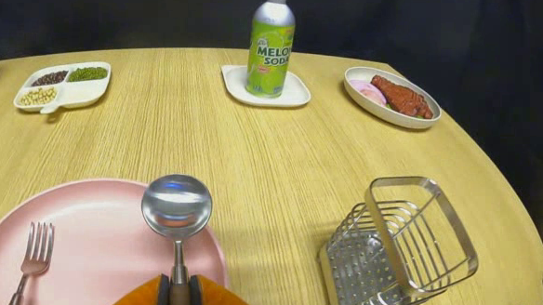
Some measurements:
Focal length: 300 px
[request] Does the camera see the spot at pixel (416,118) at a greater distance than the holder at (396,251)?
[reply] yes
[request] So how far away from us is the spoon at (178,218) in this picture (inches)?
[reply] 6.2in
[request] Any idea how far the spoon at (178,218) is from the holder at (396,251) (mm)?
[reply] 126mm
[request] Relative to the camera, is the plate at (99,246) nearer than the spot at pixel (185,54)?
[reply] yes
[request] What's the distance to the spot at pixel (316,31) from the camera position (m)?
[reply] 0.730m
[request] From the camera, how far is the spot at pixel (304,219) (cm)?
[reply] 28.8cm
